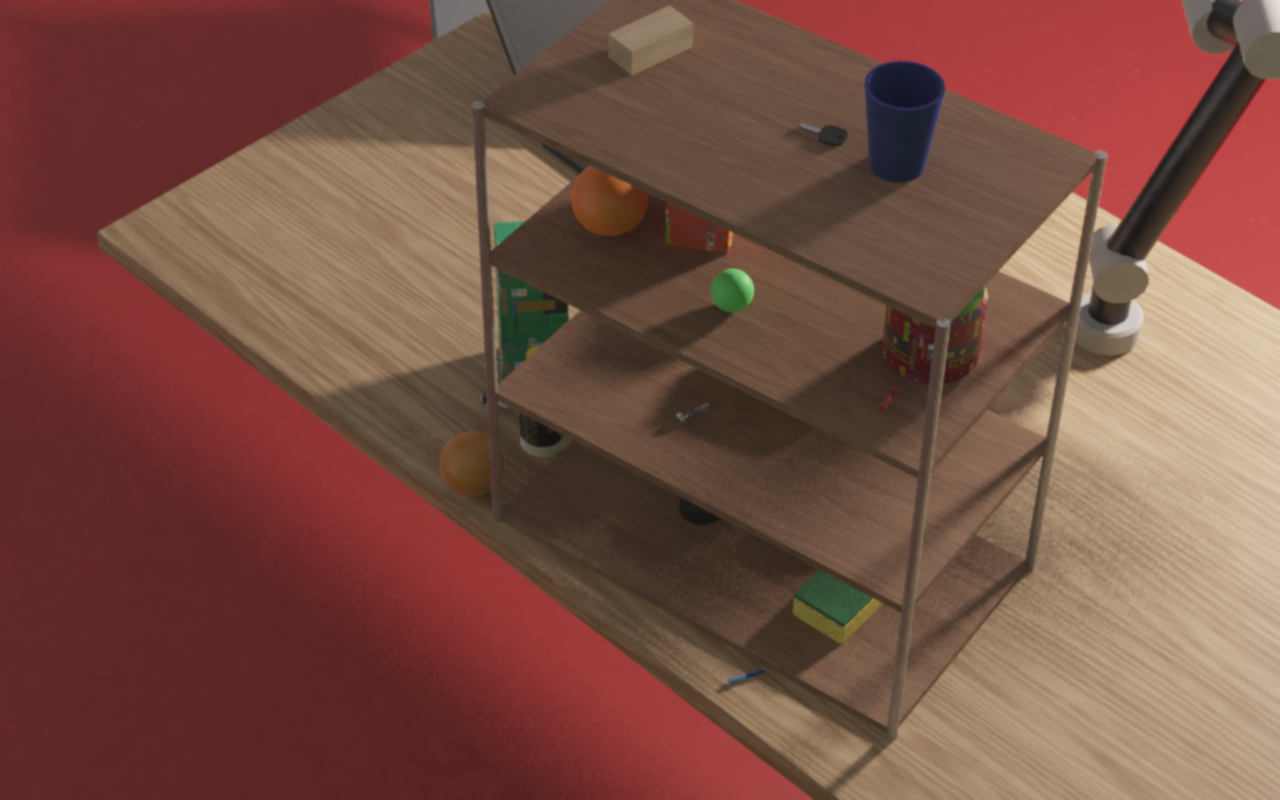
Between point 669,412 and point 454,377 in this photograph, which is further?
point 454,377

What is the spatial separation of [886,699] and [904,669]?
10.7 cm

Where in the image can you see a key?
(828,134)

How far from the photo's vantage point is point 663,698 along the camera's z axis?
132.34 inches

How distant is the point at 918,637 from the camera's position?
2.533m

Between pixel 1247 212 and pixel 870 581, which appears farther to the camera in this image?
pixel 1247 212

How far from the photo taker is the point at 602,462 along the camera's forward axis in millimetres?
2704

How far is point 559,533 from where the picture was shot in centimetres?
263.0

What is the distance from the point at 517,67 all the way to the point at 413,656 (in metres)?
0.847

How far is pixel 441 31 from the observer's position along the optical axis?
143.82 inches

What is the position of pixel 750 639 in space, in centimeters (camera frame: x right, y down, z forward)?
(11.2, 24.2, 252.9)

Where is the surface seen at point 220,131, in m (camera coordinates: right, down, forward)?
(-0.706, -0.452, 4.217)

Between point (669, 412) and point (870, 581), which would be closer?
point (870, 581)

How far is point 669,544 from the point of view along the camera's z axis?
2620 millimetres

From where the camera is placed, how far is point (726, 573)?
2.592 meters

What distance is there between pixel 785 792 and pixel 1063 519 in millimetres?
750

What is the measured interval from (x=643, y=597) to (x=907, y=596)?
36.8 centimetres

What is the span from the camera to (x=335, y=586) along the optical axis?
3499mm

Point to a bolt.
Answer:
(689,414)
